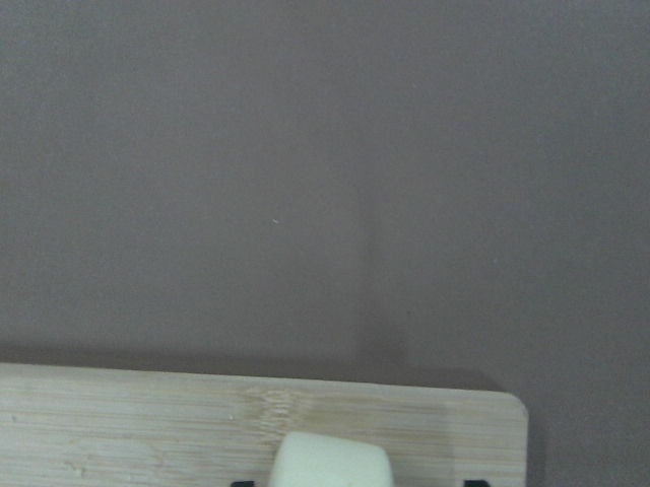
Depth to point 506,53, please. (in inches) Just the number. 7.0
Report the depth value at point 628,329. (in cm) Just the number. 17.3
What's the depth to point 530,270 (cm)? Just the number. 17.4
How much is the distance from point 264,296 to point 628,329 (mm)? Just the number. 134
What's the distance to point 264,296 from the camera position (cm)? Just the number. 17.5
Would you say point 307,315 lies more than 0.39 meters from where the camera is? nope
